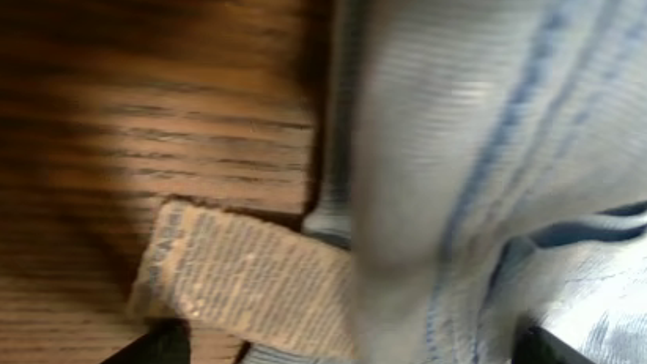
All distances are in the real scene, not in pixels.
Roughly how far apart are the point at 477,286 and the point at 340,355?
0.099 ft

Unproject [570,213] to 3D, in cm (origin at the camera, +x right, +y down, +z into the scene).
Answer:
(3.9, 0.5, 7.8)

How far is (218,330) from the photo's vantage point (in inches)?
3.56

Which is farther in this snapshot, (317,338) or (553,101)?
(317,338)

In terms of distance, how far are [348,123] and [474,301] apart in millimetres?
40

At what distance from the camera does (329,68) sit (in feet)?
0.21

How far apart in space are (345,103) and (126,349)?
51mm

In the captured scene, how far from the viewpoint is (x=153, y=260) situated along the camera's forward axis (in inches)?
3.12

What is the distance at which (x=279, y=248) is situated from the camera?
7.9 cm

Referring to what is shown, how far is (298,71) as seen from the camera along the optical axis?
6.3 cm

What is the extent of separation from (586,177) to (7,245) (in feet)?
0.27

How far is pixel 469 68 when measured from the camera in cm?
6.1

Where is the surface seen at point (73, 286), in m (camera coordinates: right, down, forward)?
(-0.038, 0.016, 0.081)

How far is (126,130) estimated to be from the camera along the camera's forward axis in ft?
0.21

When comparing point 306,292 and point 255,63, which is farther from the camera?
point 306,292

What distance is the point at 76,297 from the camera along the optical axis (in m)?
0.08

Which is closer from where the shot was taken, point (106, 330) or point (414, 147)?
point (414, 147)

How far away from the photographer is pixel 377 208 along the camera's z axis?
0.07 metres

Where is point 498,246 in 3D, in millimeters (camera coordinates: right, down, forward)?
(28, 10, 79)

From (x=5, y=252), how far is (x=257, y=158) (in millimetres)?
39

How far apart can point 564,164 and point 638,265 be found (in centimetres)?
3.0
